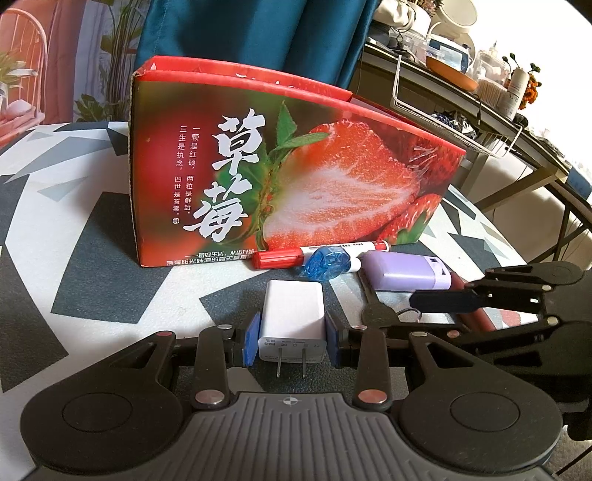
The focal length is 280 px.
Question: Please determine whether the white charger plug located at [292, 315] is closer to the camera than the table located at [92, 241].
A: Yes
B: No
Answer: A: Yes

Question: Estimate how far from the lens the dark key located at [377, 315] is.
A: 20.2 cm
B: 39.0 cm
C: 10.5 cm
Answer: A: 20.2 cm

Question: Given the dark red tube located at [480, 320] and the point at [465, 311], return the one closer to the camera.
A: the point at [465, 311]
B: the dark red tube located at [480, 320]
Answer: A: the point at [465, 311]

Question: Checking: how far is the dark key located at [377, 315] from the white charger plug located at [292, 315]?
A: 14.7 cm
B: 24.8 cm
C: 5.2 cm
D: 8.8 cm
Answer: D: 8.8 cm

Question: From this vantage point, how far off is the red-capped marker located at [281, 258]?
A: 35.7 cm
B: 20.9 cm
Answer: B: 20.9 cm

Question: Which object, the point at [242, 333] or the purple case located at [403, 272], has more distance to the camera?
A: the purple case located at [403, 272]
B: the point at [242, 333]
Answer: A: the purple case located at [403, 272]

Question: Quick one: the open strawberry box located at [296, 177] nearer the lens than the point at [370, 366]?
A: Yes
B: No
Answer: B: No

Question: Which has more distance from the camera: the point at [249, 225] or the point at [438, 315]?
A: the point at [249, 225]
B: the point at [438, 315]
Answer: B: the point at [438, 315]

